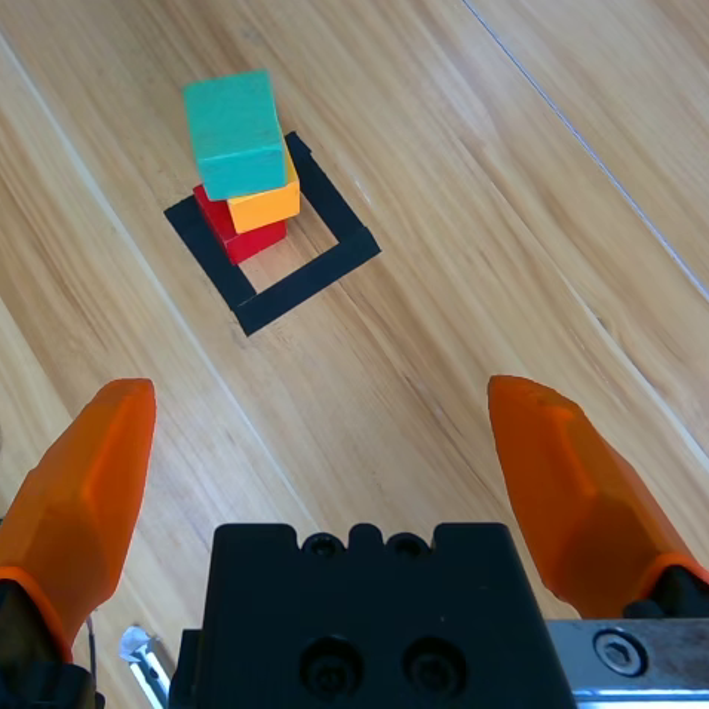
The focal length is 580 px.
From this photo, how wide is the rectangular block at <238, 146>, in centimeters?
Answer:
Looks like 3.9 cm.
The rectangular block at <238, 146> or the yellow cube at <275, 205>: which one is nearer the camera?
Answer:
The rectangular block is closest.
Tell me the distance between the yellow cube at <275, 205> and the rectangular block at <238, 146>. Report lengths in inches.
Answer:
Straight line: 2.1 in.
